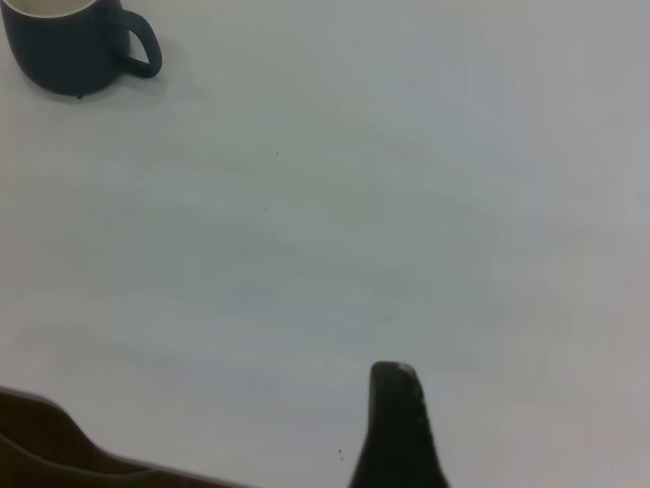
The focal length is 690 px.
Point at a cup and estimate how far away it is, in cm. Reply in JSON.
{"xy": [67, 23], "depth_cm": 50.1}
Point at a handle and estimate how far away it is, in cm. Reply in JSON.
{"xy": [130, 20], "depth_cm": 52.8}
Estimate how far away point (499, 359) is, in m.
0.477
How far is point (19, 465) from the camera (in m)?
1.185
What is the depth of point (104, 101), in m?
0.578
